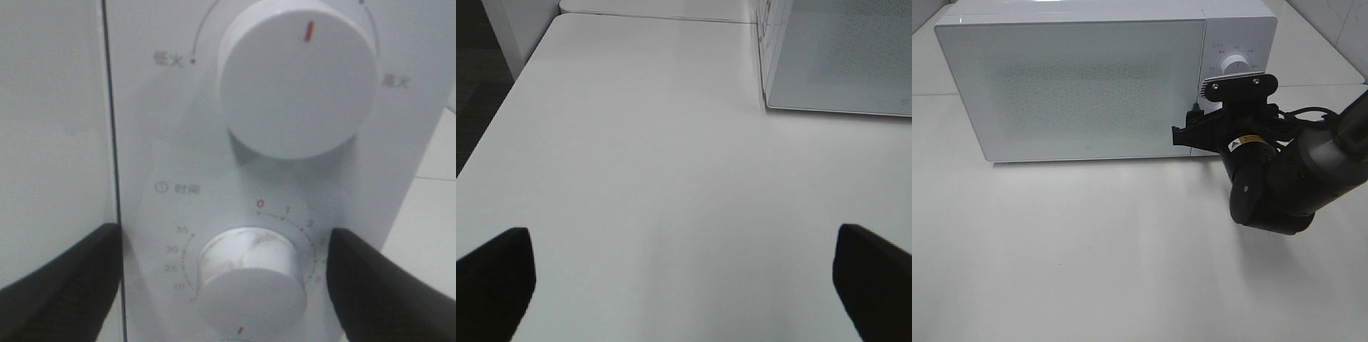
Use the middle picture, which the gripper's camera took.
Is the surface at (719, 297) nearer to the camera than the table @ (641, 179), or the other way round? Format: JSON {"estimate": "surface at (719, 297)"}
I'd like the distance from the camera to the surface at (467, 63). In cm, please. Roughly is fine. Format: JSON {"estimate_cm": 157}
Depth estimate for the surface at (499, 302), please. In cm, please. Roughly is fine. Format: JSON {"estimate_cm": 10}
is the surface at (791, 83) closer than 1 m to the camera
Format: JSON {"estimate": true}
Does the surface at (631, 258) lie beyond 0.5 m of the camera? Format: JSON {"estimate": false}
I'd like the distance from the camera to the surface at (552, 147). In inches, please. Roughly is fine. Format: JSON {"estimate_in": 18}
